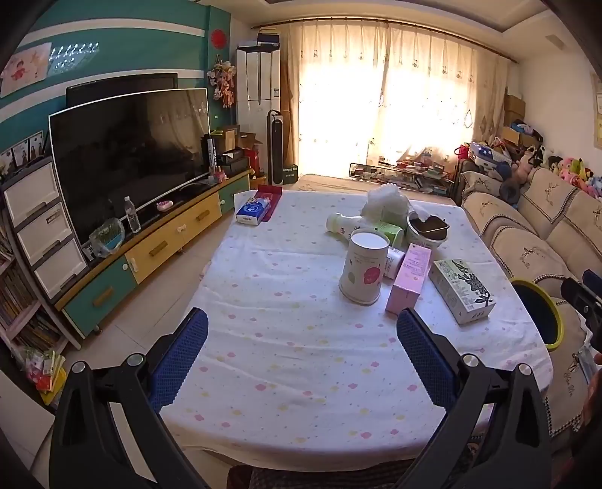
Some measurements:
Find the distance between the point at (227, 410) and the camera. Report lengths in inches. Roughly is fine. 7
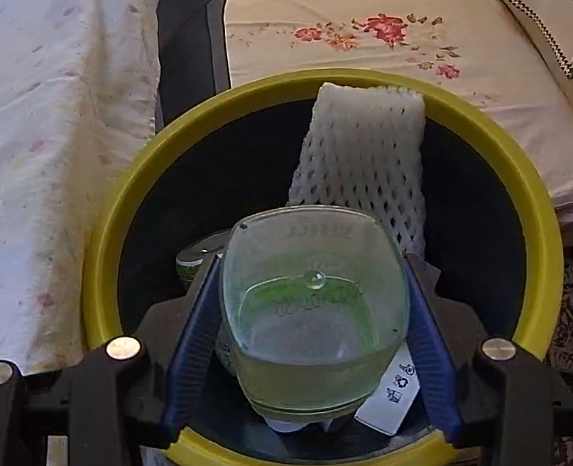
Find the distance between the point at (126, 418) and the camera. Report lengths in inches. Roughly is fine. 3
